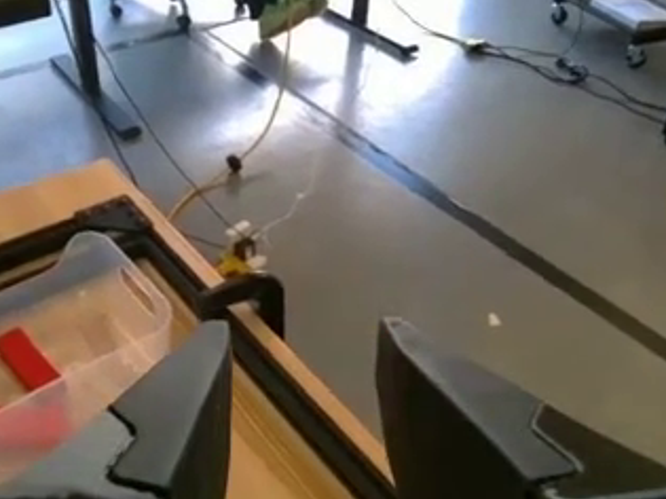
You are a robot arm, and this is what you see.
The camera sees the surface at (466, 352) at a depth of 181.6 cm.
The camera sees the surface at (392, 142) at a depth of 261.3 cm.
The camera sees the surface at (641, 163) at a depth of 263.1 cm.
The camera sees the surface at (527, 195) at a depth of 241.2 cm.
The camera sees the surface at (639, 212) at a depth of 238.4 cm.
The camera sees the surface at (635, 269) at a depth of 214.1 cm.
